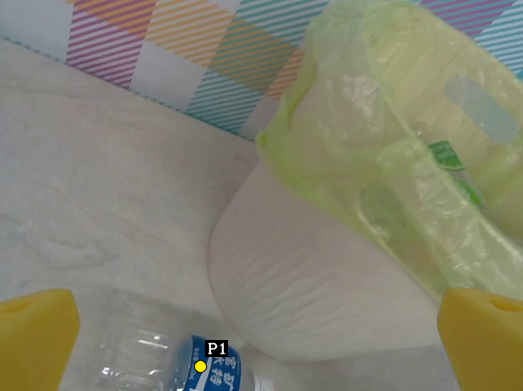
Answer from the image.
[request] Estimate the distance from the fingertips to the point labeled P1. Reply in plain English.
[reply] My estimate: 24.5 centimetres.
